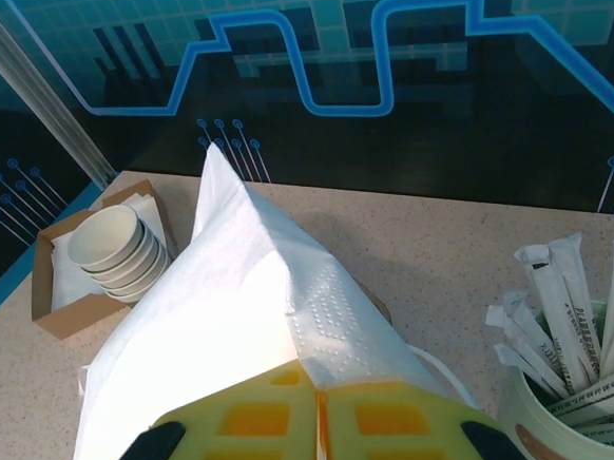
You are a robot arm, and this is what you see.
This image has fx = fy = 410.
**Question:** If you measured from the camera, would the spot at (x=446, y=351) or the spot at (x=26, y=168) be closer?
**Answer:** the spot at (x=446, y=351)

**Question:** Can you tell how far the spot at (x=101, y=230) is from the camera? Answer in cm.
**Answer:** 50.0 centimetres

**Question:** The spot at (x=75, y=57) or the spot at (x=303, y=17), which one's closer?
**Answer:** the spot at (x=303, y=17)

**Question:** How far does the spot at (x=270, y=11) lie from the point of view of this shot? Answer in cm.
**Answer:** 49.8 centimetres

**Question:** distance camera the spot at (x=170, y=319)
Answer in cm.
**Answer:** 13.3 centimetres

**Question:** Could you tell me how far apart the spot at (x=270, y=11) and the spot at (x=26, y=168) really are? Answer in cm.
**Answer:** 59.6 centimetres

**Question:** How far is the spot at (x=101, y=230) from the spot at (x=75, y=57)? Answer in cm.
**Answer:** 37.7 centimetres

